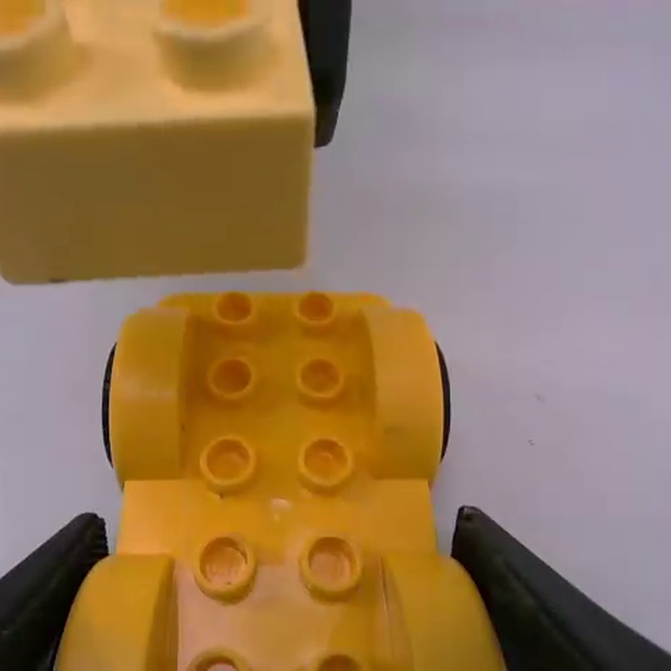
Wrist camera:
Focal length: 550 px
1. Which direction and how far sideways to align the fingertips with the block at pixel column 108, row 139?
1.4 centimeters left.
